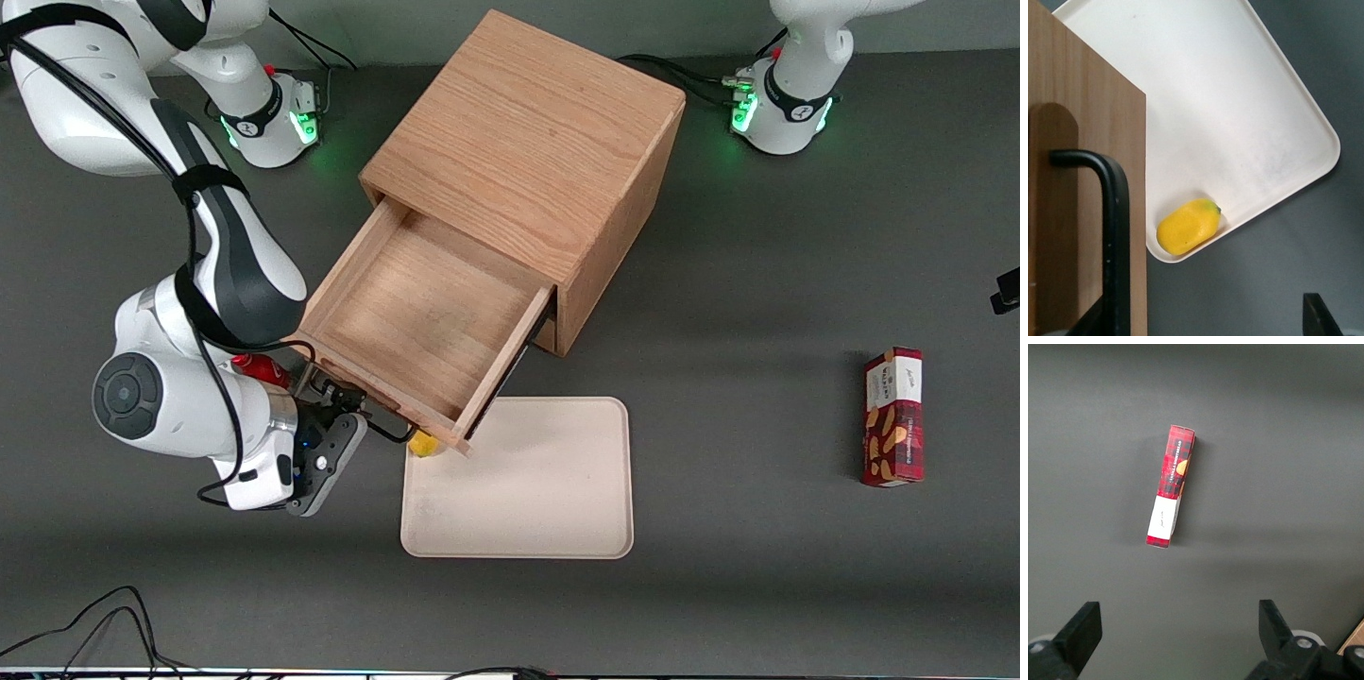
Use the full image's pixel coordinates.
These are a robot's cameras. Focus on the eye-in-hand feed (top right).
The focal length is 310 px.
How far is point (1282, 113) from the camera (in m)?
0.37
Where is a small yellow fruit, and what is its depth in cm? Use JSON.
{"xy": [1188, 225], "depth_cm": 35.0}
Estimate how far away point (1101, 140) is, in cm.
17.7
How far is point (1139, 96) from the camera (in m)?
0.22
